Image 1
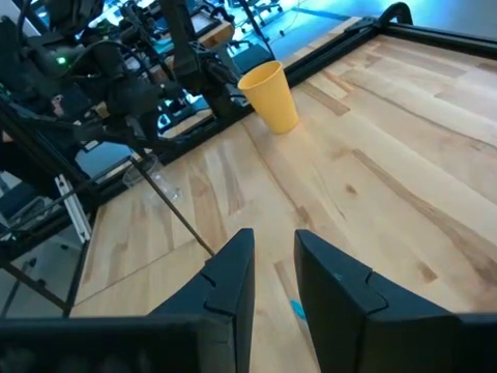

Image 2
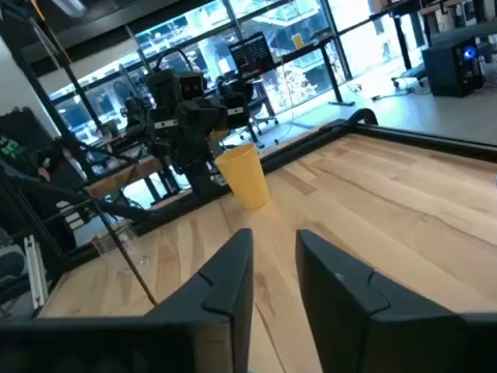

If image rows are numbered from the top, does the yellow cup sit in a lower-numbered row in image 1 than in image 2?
Yes
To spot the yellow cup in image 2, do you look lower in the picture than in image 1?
Yes
